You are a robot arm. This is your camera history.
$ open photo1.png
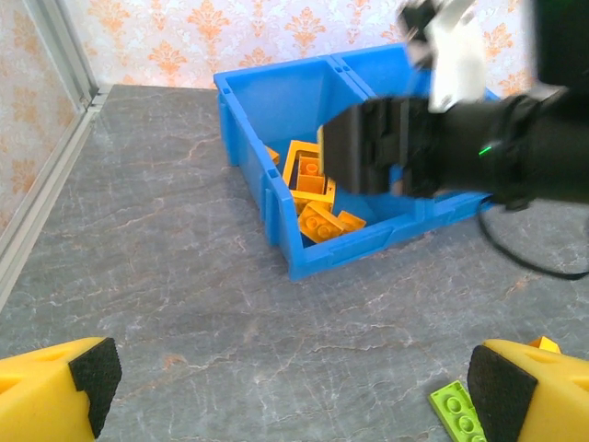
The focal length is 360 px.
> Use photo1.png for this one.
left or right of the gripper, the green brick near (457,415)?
right
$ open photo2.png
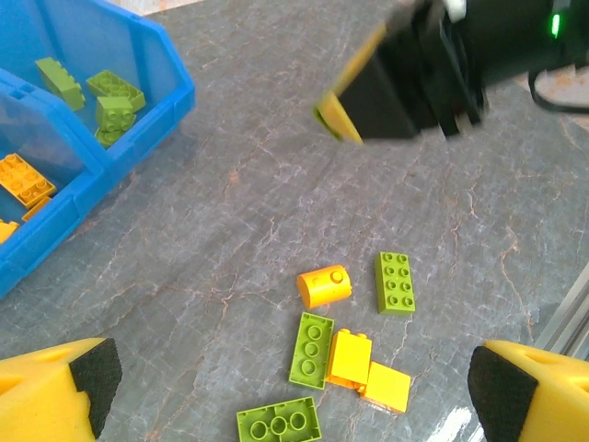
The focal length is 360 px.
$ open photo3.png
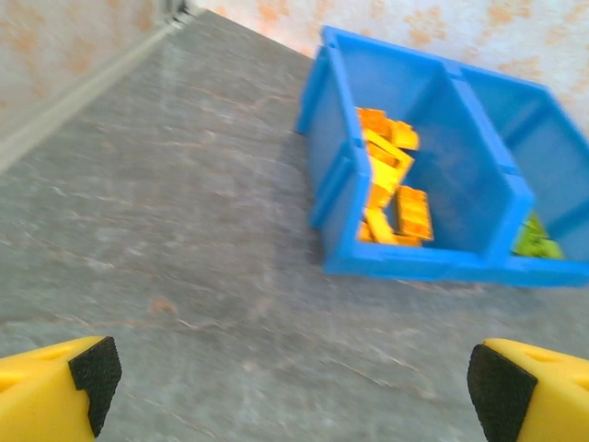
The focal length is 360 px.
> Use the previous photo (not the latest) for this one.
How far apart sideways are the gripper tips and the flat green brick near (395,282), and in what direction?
0.103 m right
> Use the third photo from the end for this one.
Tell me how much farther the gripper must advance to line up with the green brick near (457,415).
~0.139 m
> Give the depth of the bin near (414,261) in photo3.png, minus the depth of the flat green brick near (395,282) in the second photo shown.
-0.064 m
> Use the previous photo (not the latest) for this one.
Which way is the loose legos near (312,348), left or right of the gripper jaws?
right
